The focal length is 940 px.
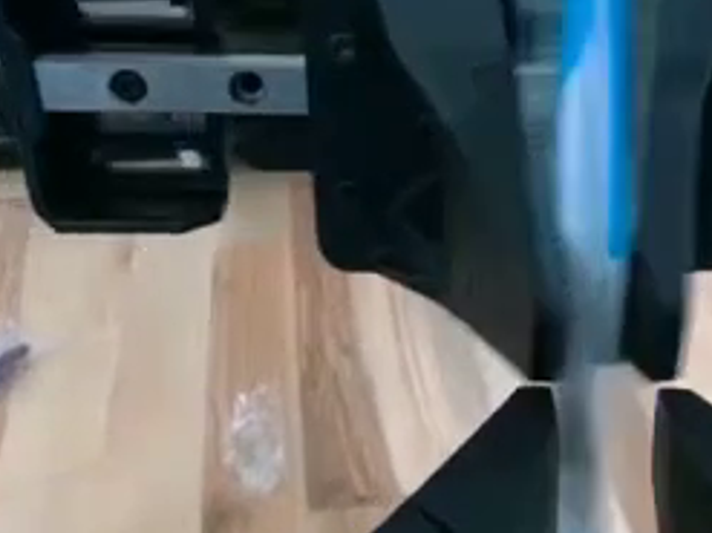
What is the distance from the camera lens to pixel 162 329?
1.624 ft

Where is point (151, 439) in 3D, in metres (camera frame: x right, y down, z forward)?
(-0.088, 0.077, 0.438)

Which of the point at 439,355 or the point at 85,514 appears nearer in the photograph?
the point at 85,514

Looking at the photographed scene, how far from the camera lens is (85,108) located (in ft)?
0.572

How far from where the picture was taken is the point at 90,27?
0.568 ft

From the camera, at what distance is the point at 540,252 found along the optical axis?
10.2 cm

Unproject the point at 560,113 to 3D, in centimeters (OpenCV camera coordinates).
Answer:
(2.3, -1.7, 10.4)

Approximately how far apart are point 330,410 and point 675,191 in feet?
1.143

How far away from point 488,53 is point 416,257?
1.35 inches

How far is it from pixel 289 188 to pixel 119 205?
40.2 cm

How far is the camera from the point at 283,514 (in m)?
0.401

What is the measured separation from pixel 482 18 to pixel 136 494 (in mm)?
332

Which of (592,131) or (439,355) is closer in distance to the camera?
(592,131)

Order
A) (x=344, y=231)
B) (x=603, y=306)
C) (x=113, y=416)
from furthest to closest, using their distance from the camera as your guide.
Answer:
(x=113, y=416) > (x=344, y=231) > (x=603, y=306)

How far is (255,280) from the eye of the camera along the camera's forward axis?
1.707ft

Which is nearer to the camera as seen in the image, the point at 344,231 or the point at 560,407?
the point at 560,407

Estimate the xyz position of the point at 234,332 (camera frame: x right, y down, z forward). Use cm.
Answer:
(-5.8, 3.3, 49.0)

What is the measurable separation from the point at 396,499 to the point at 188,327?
0.503 ft

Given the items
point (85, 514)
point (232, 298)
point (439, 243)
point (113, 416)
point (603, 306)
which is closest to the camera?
point (603, 306)

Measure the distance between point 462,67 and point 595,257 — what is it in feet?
0.115

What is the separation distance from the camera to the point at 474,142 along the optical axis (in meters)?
0.112

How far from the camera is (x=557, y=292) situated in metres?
0.103

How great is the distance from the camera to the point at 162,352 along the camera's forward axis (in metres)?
0.482
